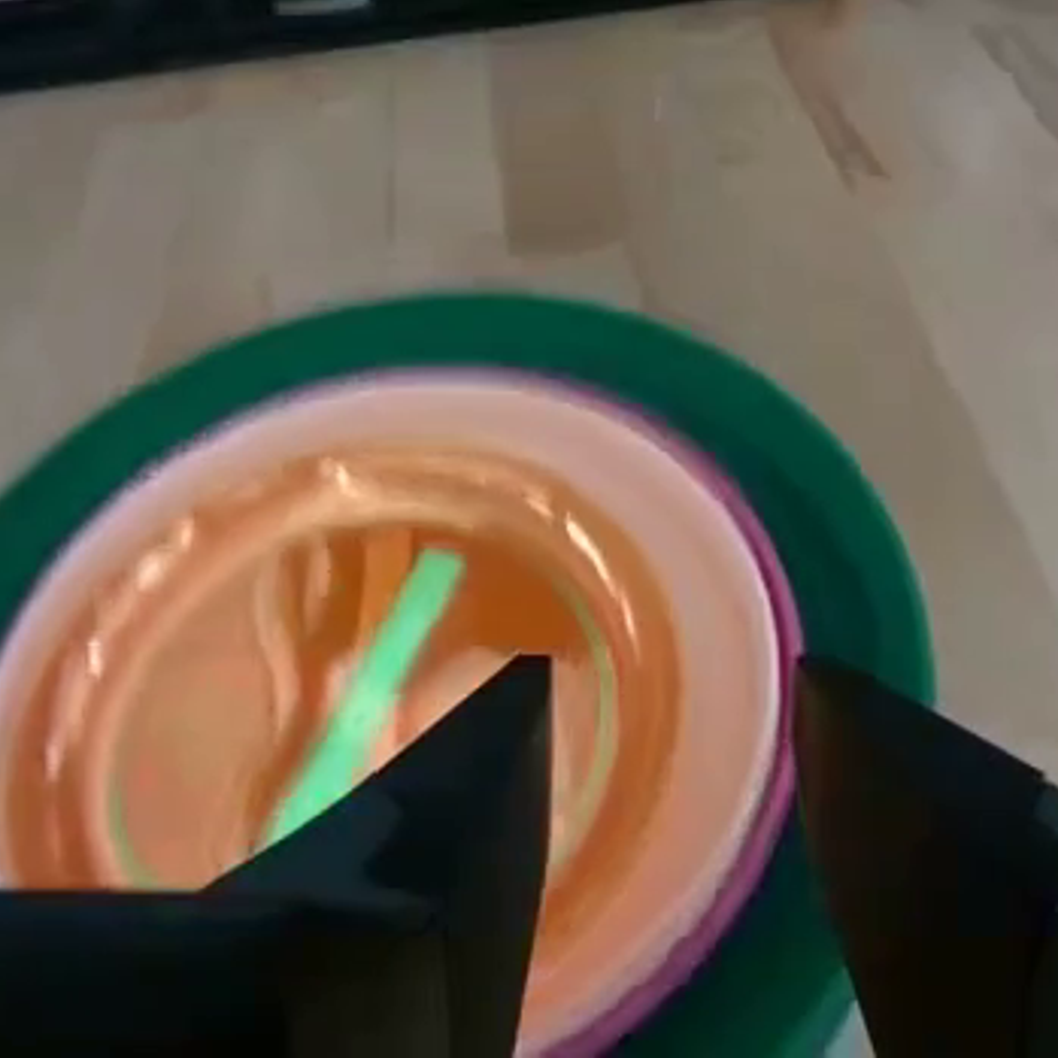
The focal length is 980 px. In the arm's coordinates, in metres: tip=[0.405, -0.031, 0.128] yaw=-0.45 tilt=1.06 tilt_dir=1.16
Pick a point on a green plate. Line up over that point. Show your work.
Green plate: at (762, 1007)
Where the gripper would land: (672, 947)
Gap right in the image ~ 0.014 m
Gap up in the image ~ -0.011 m
Image right, in the arm's axes = (cos(yaw), sin(yaw)) = (cos(-0.45), sin(-0.45)) = (0.900, -0.435)
Image up, in the arm's axes = (-sin(yaw), cos(yaw)) = (0.435, 0.900)
Move = gap right * image right + gap up * image up = 0.014 * (0.900, -0.435) + (-0.011) * (0.435, 0.900) = (0.008, -0.016) m
New position = tip + move = (0.405, -0.031) + (0.008, -0.016) = (0.413, -0.047) m
Distance to move = sqrt(0.008**2 + (-0.016)**2) = 0.018 m
Already lined up (within 0.02 m)? 0.018 < 0.02, so yes
